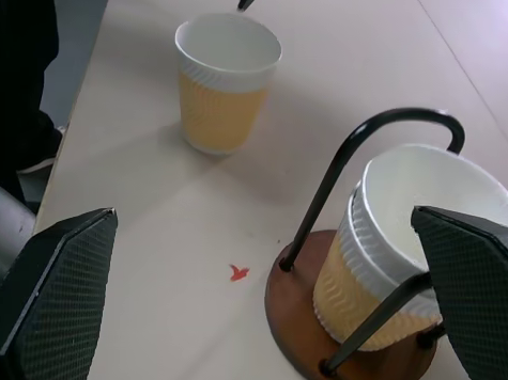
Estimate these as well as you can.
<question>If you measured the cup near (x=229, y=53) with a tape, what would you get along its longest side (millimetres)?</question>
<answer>100 millimetres</answer>
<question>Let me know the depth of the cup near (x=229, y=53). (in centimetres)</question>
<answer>31 centimetres</answer>
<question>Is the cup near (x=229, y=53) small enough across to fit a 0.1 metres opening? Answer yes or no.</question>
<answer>yes</answer>
